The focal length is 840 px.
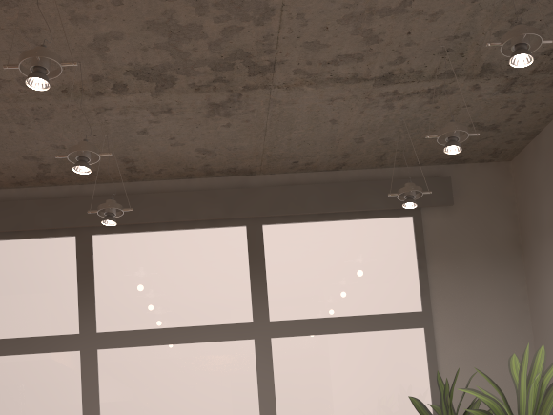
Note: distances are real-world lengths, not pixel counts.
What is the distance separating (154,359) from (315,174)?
1.49 m

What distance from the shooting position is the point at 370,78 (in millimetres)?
3981

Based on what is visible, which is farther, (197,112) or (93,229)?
(93,229)

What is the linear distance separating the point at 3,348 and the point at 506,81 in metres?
3.10

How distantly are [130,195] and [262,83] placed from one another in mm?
1473

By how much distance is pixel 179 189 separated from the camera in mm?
5146

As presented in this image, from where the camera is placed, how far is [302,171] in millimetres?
5196

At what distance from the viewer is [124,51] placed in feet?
11.6

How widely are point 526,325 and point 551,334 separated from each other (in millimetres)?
299

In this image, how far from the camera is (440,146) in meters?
4.96

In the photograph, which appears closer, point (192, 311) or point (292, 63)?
point (292, 63)

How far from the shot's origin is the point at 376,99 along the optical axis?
422 cm

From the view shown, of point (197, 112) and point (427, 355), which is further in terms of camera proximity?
point (427, 355)

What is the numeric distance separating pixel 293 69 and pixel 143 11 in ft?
2.68

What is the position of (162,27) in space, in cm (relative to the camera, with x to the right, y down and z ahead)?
(-44, -69, 337)

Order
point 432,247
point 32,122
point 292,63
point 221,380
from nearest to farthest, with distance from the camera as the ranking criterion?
1. point 292,63
2. point 32,122
3. point 221,380
4. point 432,247

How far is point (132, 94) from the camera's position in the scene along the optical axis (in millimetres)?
3939

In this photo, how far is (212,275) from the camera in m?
5.00

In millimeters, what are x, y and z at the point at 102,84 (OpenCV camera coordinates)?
(-771, -539, 3812)

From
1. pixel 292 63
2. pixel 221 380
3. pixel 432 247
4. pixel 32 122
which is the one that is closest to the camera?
pixel 292 63

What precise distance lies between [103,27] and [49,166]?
5.33 ft

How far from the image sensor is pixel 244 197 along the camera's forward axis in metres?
5.11

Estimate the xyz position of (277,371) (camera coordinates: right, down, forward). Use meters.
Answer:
(0.01, 0.96, 4.87)
